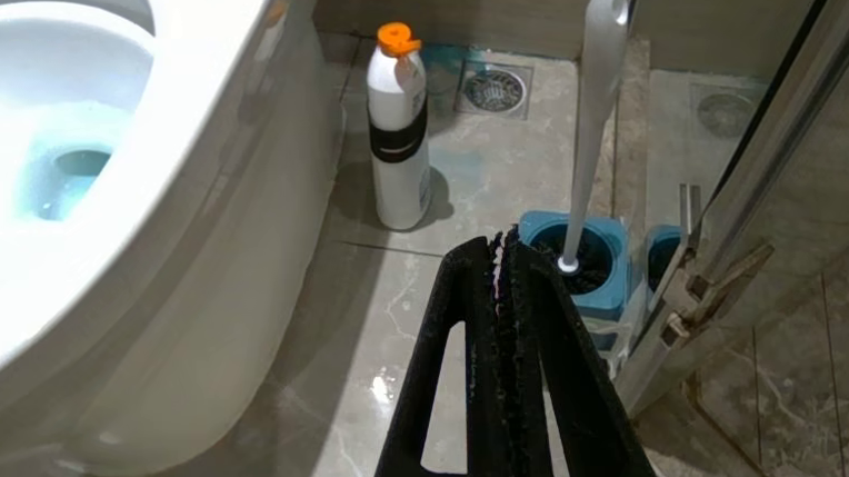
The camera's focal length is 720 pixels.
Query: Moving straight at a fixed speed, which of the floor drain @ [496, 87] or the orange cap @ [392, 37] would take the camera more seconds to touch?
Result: the floor drain
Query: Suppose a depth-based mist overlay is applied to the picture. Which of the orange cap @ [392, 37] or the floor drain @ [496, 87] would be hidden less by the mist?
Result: the orange cap
